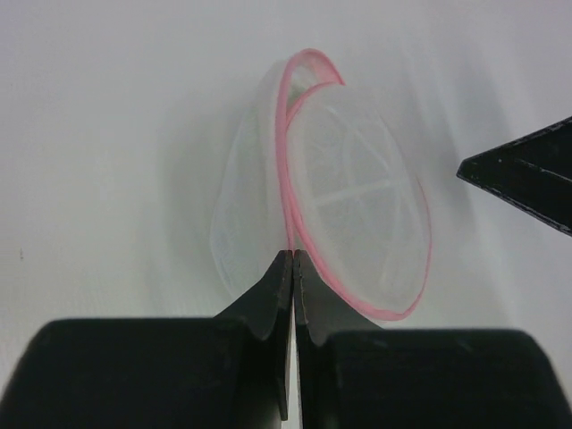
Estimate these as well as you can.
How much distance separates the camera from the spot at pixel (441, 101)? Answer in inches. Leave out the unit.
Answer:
14.5
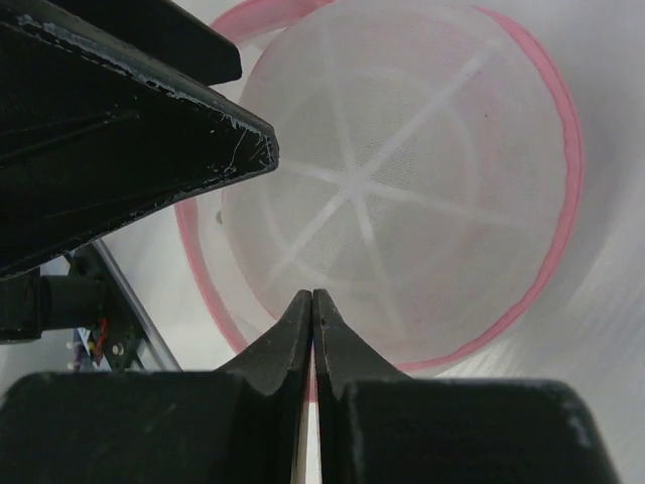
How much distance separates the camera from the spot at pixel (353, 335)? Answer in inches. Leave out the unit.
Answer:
3.9
